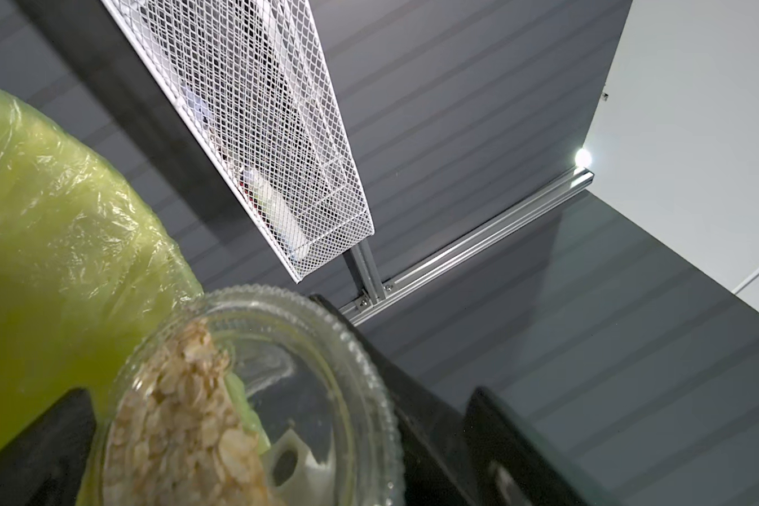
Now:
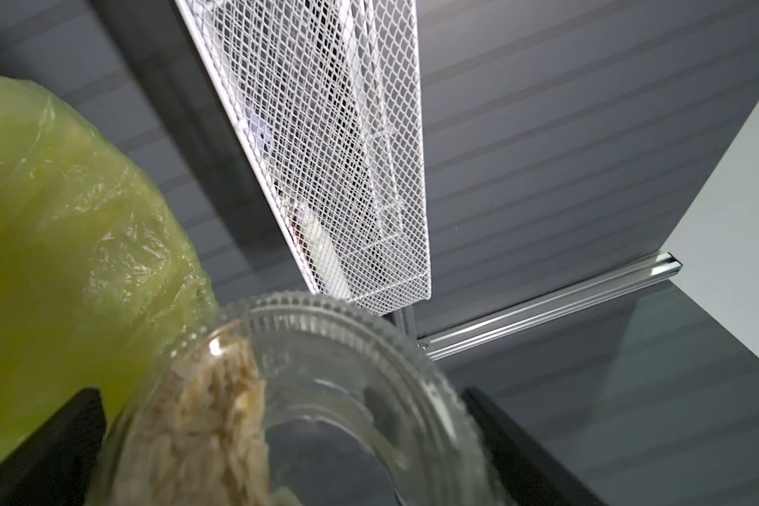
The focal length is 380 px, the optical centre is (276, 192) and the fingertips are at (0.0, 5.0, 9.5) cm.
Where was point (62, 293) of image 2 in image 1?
[50, 269]
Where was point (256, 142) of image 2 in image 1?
[196, 116]
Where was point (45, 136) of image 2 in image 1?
[16, 132]
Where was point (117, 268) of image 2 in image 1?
[93, 242]
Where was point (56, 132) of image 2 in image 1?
[24, 128]
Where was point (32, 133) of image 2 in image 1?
[5, 130]
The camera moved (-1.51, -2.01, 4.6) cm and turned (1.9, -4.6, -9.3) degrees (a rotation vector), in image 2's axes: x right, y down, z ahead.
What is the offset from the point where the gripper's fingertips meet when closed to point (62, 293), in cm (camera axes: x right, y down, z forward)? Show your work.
Match in image 1: (50, 269)
Lens distortion: small
Corrected for the turn = (50, 269) rotated by (-1.9, 4.6, 9.3) degrees = (78, 245)
Parallax in y = 245 - 293 = -48 px
Pixels from centre = 245 - 192 = 53 px
Depth = (focal length · move down - pixels from centre · move ahead) / parallax = (380 · (-2.01) - 53 · 4.6) / (-48) = (-763.8 - 243.8) / (-48) = -1007.6 / (-48) = 21.0 cm
Right of the camera ≈ -11.9 cm
Down from the camera ≈ 5.3 cm
Offset = (right, down, depth) - fingertips = (-11.9, 5.3, 21.0) - (0.0, 5.0, 9.5) = (-11.9, 0.3, 11.5) cm
Between the fingers? no
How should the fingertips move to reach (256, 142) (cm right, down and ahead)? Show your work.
Match in image 1: (196, 116)
Lens distortion: small, but non-square pixels can throw off triangulation
Depth by eye ≈ 22.1 cm
Right of the camera ≈ -1.2 cm
Down from the camera ≈ -2.7 cm
Offset = (right, down, depth) - fingertips = (-1.2, -2.7, 22.1) - (0.0, 5.0, 9.5) = (-1.2, -7.7, 12.6) cm
Between the fingers? no
